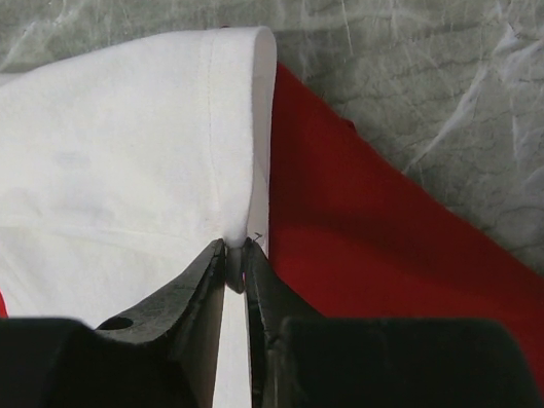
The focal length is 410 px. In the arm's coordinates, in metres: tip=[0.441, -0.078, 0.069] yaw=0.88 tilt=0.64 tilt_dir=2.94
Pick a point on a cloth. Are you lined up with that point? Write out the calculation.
Cloth: at (76, 179)
Going straight down, the gripper lands at: (238, 245)
Error right in the picture ≈ -0.092 m
Error up in the picture ≈ 0.012 m
Picture right, in the arm's axes = (cos(yaw), sin(yaw)) = (cos(0.88), sin(0.88)) = (0.637, 0.771)
Picture up, in the arm's axes = (-sin(yaw), cos(yaw)) = (-0.771, 0.637)
Move = error right × picture right + error up × picture up = -0.092 × (0.637, 0.771) + 0.012 × (-0.771, 0.637) = (-0.068, -0.063) m
Target = tip + move = (0.441, -0.078) + (-0.068, -0.063) = (0.373, -0.141) m
Distance to move = √((-0.068)² + (-0.063)²) = 0.093 m
Lined up (within 0.02 m)? 0.093 ≥ 0.02, so no
